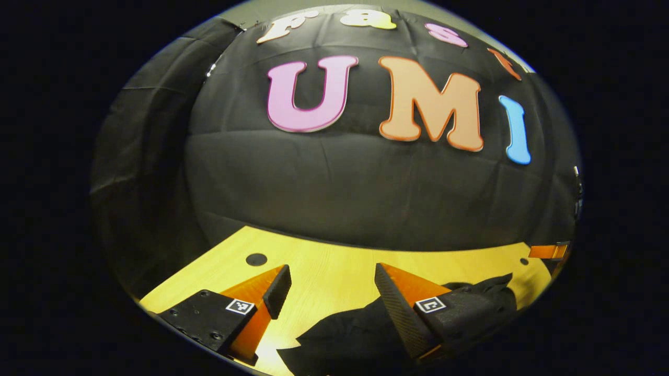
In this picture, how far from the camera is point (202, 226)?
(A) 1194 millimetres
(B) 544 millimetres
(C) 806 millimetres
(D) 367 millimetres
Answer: (B)
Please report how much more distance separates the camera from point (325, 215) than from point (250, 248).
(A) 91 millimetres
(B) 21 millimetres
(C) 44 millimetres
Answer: (A)
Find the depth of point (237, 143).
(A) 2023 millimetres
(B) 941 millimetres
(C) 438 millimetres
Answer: (C)
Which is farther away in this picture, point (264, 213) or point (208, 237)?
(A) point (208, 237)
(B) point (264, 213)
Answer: (A)
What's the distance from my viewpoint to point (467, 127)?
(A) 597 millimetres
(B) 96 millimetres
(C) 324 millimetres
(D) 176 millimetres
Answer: (C)
